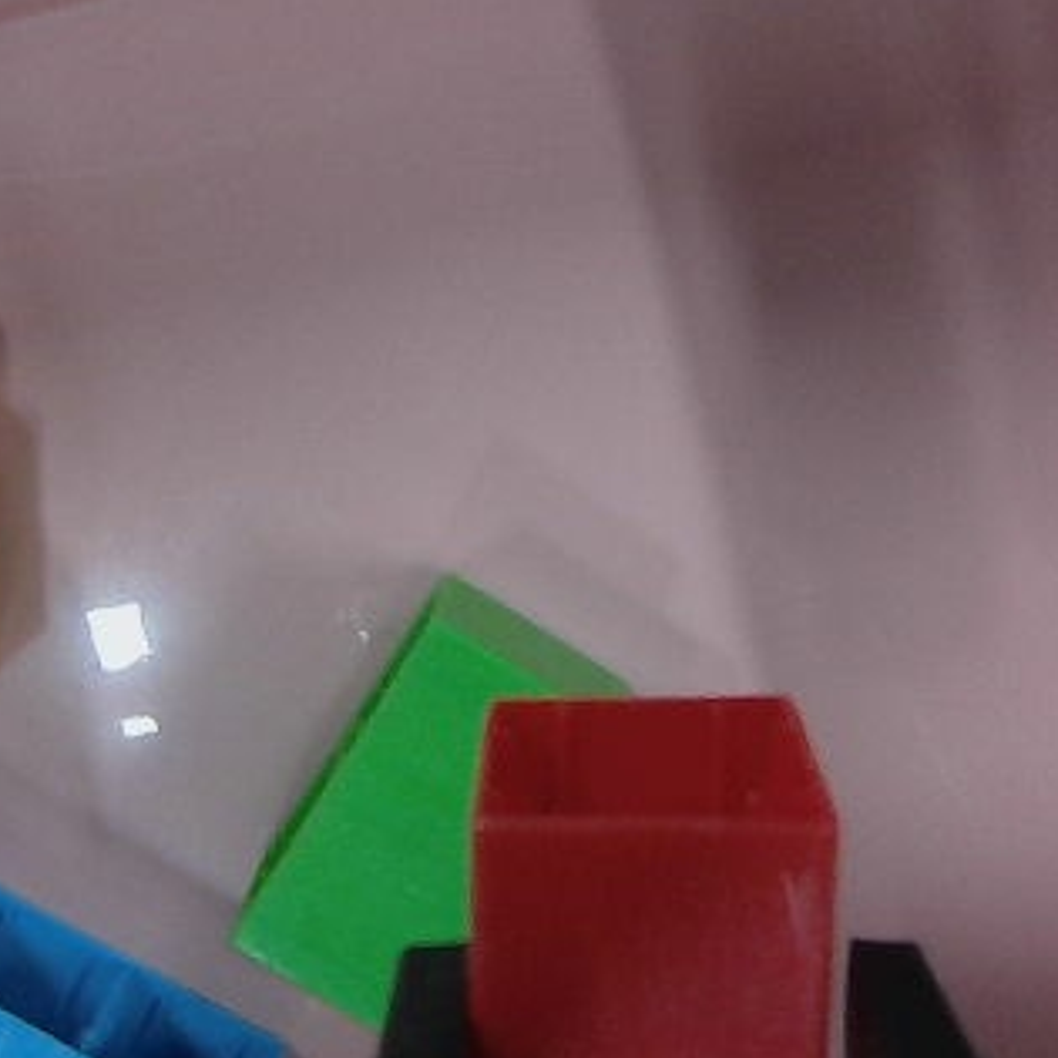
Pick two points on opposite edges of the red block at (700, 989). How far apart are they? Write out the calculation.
Real size ≈ 3.0 cm
Opposite edges: (471, 989), (827, 989)
Apparent size = 827 - 471 = 356 px
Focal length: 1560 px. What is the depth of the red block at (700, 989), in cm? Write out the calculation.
Distance = focal length × real size / apparent size = 1560 × 3.0 / 356 = 13.1 cm
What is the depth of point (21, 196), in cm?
26.4
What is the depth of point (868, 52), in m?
0.258
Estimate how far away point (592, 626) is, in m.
0.273
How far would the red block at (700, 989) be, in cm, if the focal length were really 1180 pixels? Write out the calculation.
Distance = focal length × real size / apparent size = 1180 × 3.0 / 356 = 9.9 cm
